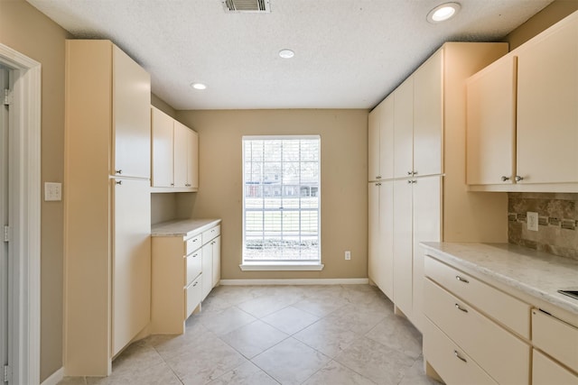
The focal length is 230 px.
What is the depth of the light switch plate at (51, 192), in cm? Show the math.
Endpoints: (52, 182), (52, 201)
Actual span ≈ 13.0 cm
Span in the image = 201 - 182 = 19 px
Depth = focal length * actual span / span in the image = 230 * 13.0 / 19 = 157.4 cm
